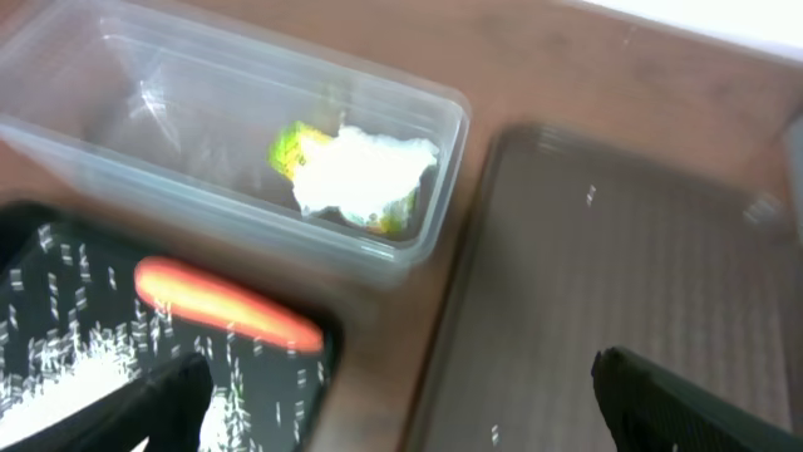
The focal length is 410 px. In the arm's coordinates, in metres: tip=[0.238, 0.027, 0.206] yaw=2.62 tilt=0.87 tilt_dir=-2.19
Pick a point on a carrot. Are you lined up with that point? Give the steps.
Carrot: at (177, 288)
Spot straight below the gripper: (364, 393)
Gap right in the image ≈ -0.135 m
Gap up in the image ≈ 0.064 m
Image right, in the arm's axes = (cos(yaw), sin(yaw)) = (cos(2.62), sin(2.62)) = (-0.867, 0.498)
Image up, in the arm's axes = (-sin(yaw), cos(yaw)) = (-0.498, -0.867)
Move = gap right × image right + gap up × image up = -0.135 × (-0.867, 0.498) + 0.064 × (-0.498, -0.867) = (0.085, -0.123) m
Goal = tip + move = (0.238, 0.027) + (0.085, -0.123) = (0.323, -0.096) m
Length of the move = √(0.085² + (-0.123)²) = 0.150 m
Lined up (within 0.02 m)? 0.150 ≥ 0.02, so no
